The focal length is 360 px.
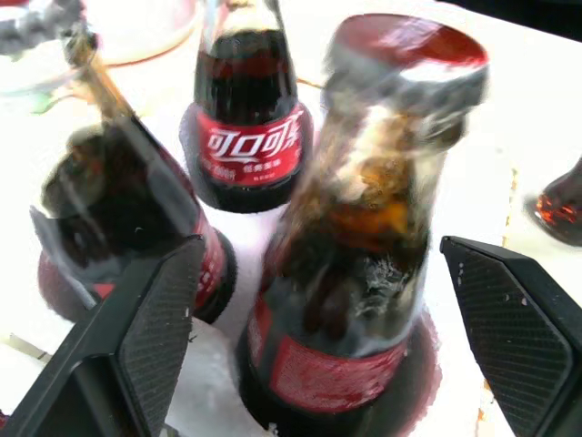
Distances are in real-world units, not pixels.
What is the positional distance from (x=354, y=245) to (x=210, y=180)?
0.115m

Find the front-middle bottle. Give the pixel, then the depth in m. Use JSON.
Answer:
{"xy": [354, 274], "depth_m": 0.086}

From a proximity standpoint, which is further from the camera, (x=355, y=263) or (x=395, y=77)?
(x=355, y=263)

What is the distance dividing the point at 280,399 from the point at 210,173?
0.364ft

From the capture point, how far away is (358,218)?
0.082 m

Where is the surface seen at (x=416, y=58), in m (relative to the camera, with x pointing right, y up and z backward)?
(0.023, 0.030, -0.065)

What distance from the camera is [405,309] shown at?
0.094m

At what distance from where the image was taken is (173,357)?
0.262 ft

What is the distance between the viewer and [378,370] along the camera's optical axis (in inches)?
3.97

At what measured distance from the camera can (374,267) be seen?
0.281ft

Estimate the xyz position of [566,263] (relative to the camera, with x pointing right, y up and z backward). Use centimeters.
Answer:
(20.1, -3.1, -25.7)

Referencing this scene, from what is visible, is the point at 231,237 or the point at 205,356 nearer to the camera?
the point at 205,356

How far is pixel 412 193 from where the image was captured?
0.258ft

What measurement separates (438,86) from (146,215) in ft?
0.266

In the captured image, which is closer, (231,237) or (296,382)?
(296,382)

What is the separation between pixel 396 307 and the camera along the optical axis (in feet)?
0.302

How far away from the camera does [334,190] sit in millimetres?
82
